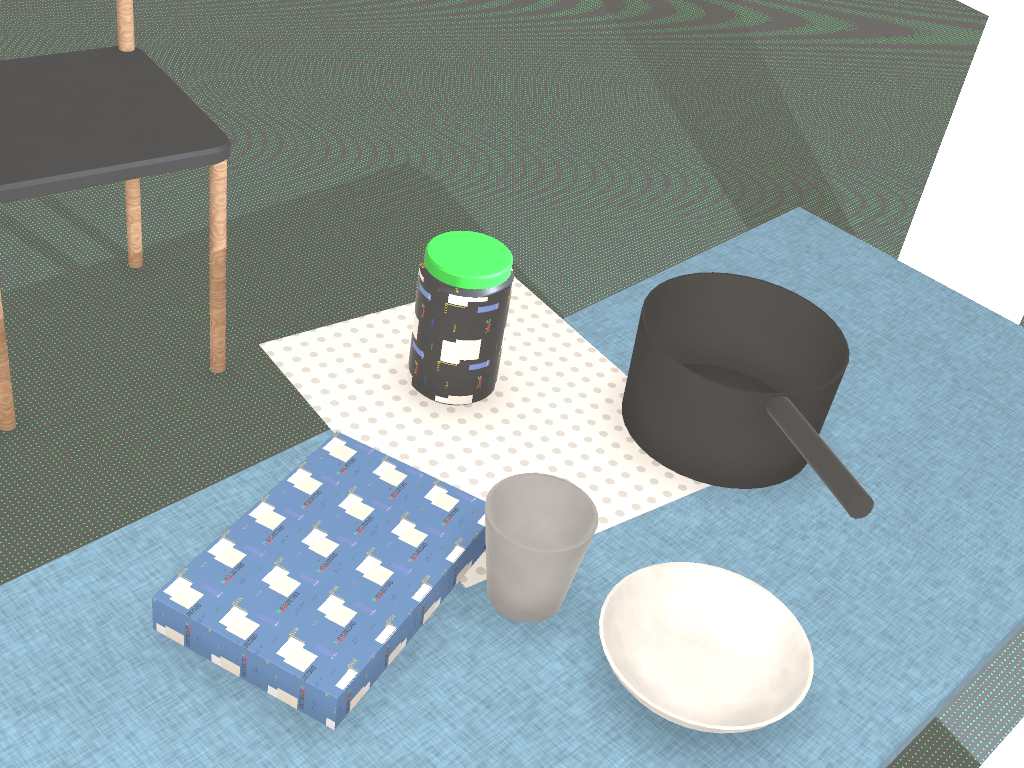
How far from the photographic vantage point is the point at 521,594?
1.022 metres

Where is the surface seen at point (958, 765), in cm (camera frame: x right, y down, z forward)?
(65.0, 55.5, 188.0)

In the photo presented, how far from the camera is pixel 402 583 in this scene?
3.321ft

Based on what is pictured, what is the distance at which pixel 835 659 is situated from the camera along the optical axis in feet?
3.489

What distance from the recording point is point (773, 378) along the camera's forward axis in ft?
4.412

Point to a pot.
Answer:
[744,355]

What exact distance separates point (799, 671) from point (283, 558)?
1.357ft

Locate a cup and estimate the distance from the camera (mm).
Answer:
(539,525), 1073 mm

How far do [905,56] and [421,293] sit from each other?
3351 mm

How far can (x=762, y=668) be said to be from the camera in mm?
1034

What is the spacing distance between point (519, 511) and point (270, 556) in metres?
0.204

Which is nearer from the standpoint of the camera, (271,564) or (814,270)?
(271,564)

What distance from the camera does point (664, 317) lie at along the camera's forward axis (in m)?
1.305

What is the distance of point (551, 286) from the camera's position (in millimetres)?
2750

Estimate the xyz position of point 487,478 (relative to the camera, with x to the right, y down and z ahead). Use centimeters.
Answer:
(-2.2, 8.6, 118.0)

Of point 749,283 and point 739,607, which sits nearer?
point 739,607

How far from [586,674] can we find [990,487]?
19.88 inches

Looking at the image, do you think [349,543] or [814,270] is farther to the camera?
[814,270]

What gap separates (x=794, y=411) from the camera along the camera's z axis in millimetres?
1124
